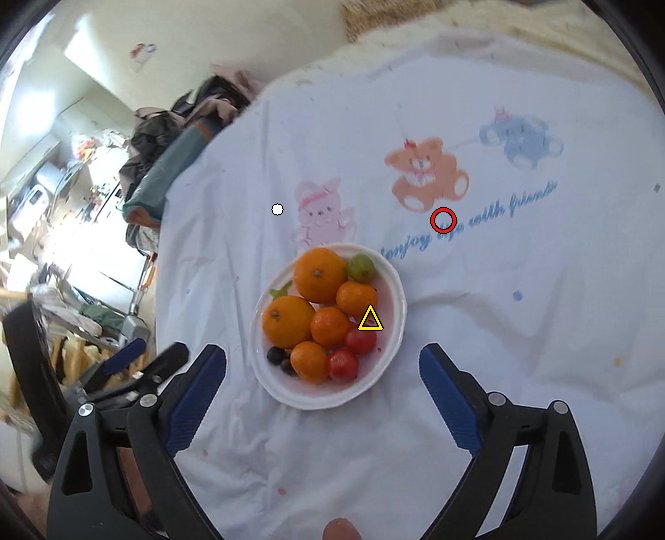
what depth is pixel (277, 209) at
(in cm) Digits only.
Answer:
42.7
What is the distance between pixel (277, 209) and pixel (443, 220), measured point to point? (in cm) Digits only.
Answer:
27.4
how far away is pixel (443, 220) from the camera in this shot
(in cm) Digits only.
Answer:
26.3
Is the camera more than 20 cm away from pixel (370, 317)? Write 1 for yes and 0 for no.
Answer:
1
